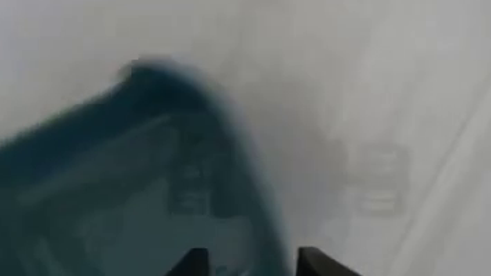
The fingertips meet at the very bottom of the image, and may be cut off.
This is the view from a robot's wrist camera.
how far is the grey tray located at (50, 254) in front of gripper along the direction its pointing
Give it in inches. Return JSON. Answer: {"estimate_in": 3.6}
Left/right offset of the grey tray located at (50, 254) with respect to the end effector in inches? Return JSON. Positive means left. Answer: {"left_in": 3.4}
